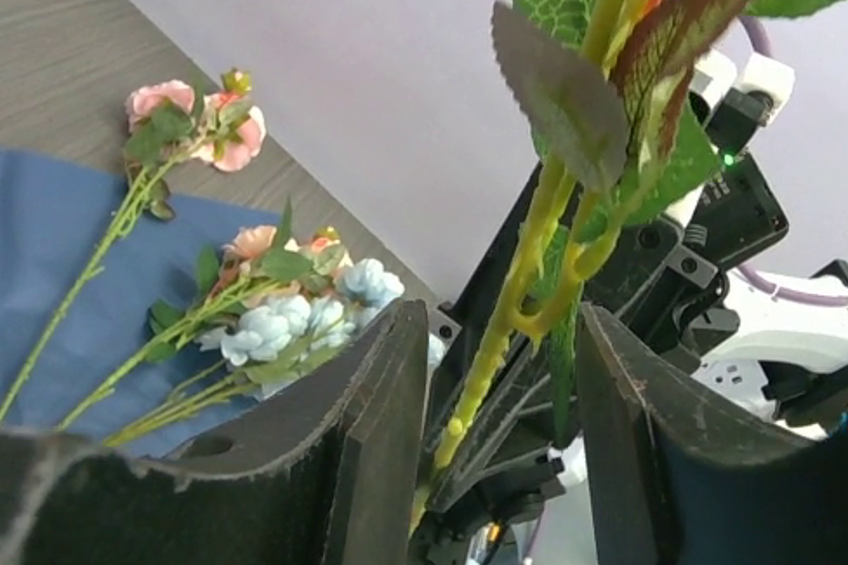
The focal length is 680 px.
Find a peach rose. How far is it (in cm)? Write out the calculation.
Pixel: (178, 93)
Edges: (126, 112), (192, 90)
Size in the image = √((192 - 126)² + (112 - 90)²) = 70 px
Real size ≈ 6.0 cm
Distance = focal length · real size / size in the image = 680 · 6.0 / 70 = 58.3 cm
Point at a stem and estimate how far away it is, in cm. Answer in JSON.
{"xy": [127, 214], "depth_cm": 57.2}
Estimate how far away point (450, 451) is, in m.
0.198
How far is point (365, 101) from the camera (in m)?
0.803
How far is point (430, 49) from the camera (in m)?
0.763
